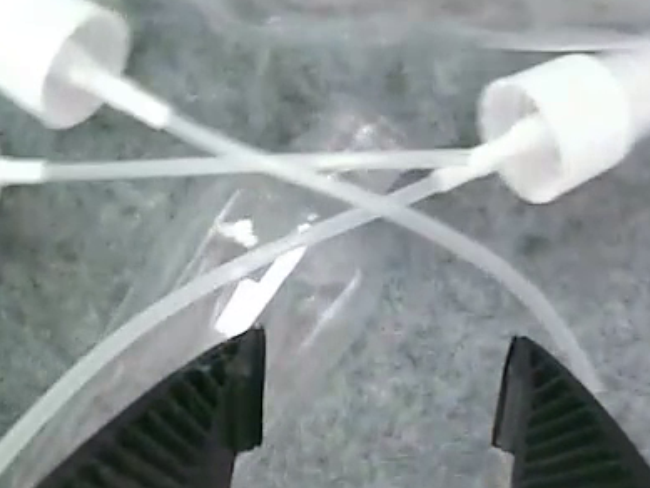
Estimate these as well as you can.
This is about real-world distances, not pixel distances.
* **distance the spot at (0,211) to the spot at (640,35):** 0.148 metres
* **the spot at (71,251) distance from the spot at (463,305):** 0.095 metres
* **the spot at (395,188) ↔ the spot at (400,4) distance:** 0.039 metres
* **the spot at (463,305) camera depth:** 0.179 metres
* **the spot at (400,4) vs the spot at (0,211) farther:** the spot at (0,211)
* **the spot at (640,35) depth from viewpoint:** 0.152 metres
